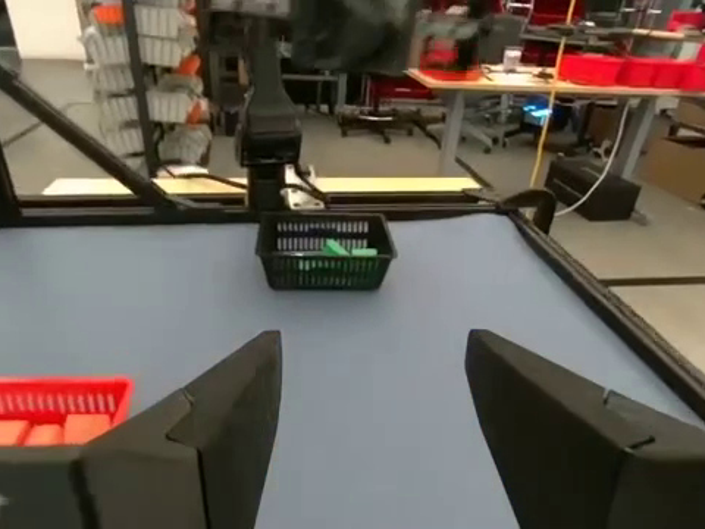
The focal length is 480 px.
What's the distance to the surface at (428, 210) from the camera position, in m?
0.702 m
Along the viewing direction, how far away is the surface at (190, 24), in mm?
2407 mm
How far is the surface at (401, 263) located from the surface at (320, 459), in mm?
293 mm
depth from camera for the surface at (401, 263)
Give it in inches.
23.0 in
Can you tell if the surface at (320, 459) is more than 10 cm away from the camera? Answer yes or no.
yes
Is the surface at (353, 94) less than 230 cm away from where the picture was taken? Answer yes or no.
no
